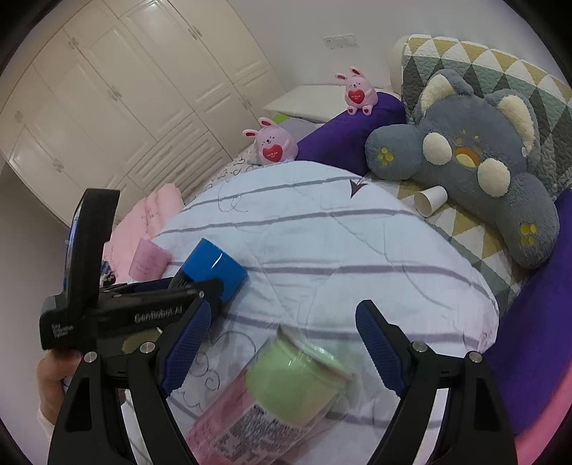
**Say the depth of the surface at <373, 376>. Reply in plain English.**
Roughly 13.2 centimeters.

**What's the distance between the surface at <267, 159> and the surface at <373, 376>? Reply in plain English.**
approx 56.4 centimeters

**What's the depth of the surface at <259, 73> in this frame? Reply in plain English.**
About 146.9 centimeters from the camera.

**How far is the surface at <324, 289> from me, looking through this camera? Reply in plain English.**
Depth: 19.3 centimeters.

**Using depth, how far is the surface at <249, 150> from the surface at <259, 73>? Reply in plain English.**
They're about 81.4 centimeters apart.

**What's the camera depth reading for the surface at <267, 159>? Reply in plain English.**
Estimated at 57.5 centimeters.

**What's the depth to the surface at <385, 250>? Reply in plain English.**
Roughly 18.4 centimeters from the viewpoint.

